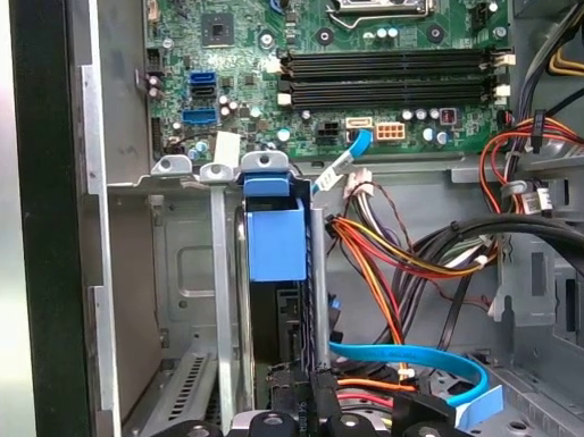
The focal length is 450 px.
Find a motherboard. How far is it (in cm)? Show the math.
Position in the image: (290, 44)
Opposite edges: (146, 51), (507, 48)
Span in pixels = sqrt((507 - 146)^2 + (51 - 48)^2) = 361 px
Actual span ≈ 24.3 cm
Distance from the camera = focal length * actual span / span in pixels = 450 * 24.3 / 361 = 30.3 cm
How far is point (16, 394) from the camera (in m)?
0.15
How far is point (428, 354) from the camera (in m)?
0.20
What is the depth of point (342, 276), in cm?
32.9
